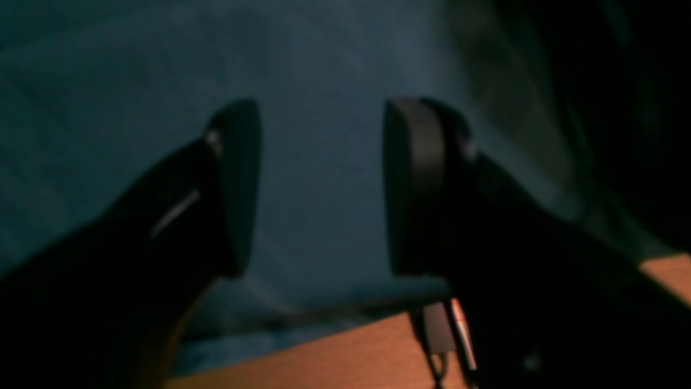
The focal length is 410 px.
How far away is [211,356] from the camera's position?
0.222 m

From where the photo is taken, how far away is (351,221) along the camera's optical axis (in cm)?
20.0

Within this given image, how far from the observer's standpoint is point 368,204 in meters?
0.198

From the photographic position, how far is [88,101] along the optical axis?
0.215m

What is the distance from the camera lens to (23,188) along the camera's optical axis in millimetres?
225

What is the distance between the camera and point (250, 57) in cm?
20.0

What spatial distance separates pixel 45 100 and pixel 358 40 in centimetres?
17.5

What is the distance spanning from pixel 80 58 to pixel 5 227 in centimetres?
10.6

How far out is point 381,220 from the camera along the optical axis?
19.8 cm

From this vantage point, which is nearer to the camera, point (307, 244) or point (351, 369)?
point (307, 244)

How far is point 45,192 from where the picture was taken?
223 millimetres

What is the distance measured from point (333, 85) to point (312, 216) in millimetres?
64

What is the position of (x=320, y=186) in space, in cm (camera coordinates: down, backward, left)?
(-0.4, -20.0, 1.2)

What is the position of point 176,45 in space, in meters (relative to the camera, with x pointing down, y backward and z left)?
(-0.077, -0.206, 0.087)

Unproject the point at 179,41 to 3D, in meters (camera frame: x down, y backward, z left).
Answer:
(-0.079, -0.205, 0.085)

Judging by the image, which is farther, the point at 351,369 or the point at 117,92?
the point at 351,369

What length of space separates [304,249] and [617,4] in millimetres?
177

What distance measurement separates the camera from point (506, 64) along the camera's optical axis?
0.183 m

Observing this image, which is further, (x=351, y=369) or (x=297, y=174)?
(x=351, y=369)

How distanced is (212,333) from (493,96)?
0.595 feet

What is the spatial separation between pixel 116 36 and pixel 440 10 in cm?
16.7
